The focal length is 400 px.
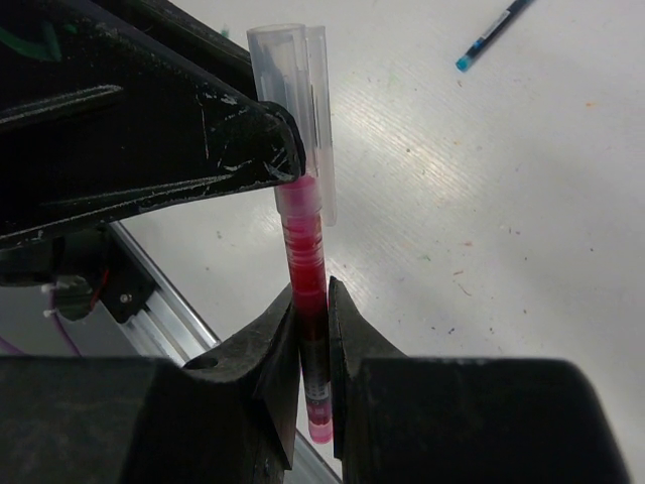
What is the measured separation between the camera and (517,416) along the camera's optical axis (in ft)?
0.105

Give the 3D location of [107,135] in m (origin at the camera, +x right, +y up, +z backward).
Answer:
(-0.045, 0.021, -0.079)

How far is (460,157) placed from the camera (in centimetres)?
35.9

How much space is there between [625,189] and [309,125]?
1.092 feet

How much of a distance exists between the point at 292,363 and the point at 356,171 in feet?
1.004

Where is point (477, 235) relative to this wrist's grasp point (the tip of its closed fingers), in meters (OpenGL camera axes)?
(0.136, 0.022, -0.201)

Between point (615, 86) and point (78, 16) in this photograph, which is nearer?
point (78, 16)

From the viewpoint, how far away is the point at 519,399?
33 millimetres

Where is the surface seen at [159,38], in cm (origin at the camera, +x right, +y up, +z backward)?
(-3.6, 4.2, -8.3)

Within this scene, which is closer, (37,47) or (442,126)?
(37,47)

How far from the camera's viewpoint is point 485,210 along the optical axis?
349 millimetres

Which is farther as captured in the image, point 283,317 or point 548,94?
point 548,94

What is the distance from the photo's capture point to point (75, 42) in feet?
0.232

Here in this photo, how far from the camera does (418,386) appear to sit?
34 mm

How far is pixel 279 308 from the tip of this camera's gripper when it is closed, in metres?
0.037

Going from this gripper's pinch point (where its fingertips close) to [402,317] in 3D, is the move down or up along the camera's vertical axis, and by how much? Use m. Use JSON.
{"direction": "down", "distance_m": 0.054}

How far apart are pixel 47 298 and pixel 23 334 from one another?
0.070 metres

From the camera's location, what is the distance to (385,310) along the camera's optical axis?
374 mm

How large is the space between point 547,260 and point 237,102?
1.078 ft

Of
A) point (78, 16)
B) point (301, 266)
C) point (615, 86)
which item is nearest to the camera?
point (78, 16)

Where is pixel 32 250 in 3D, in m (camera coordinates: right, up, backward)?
(-0.289, -0.011, -0.380)

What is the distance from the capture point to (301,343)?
117 millimetres

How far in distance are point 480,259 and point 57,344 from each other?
0.534 metres

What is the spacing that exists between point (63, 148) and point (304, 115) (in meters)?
0.051

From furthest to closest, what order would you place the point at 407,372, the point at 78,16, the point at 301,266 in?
the point at 301,266
the point at 78,16
the point at 407,372

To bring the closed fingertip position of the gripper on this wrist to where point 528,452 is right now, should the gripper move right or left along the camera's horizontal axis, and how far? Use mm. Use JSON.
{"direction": "right", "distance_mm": 21}

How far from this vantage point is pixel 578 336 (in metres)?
0.319
